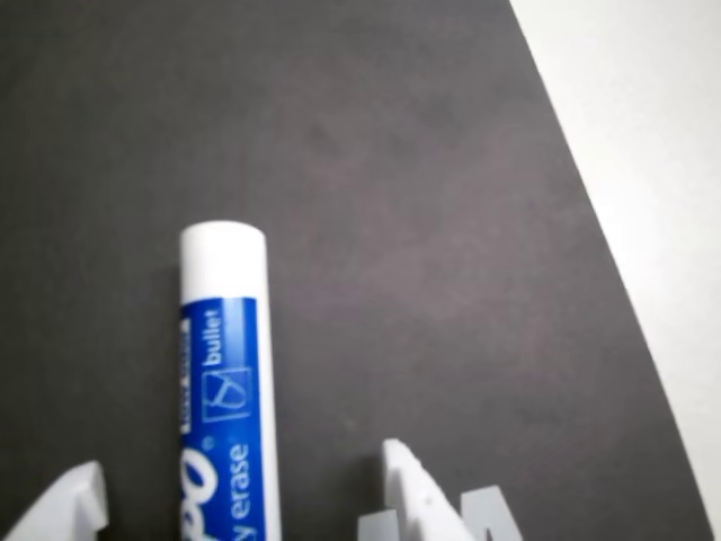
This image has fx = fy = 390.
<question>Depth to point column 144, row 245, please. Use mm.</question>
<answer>90 millimetres.</answer>
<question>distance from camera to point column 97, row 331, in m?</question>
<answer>0.084 metres.</answer>
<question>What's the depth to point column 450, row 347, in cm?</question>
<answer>9.2 centimetres.</answer>
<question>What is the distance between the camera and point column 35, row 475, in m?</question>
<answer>0.075 metres.</answer>
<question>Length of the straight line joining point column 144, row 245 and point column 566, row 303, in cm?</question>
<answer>10.2 centimetres.</answer>
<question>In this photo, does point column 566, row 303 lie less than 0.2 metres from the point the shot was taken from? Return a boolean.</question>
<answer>True</answer>
